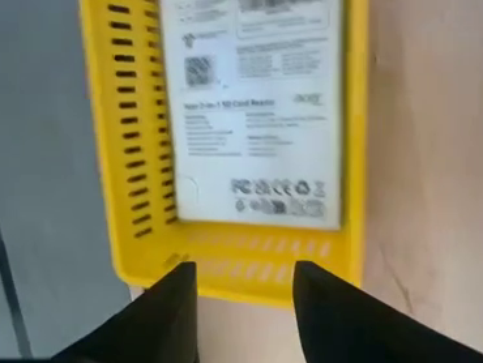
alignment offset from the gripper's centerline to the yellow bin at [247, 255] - 0.7 centimetres to the right, then 3.2 centimetres down
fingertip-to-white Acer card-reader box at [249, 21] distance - 11.7 centimetres
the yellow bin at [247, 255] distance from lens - 19.6 centimetres
